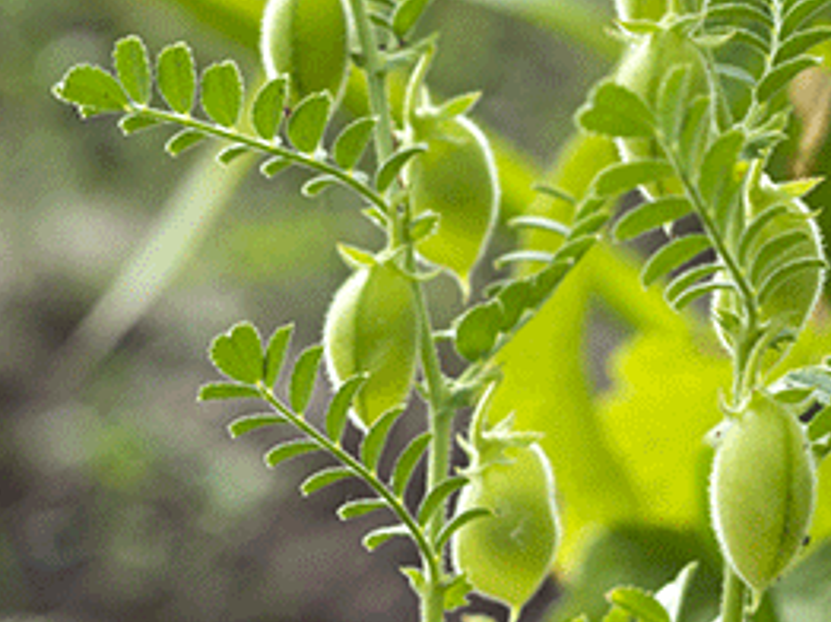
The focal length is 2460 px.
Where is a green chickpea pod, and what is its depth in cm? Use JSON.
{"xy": [762, 490], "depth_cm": 28.0}
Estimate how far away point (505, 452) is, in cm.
31.2
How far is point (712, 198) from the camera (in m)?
0.275
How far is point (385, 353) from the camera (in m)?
0.295
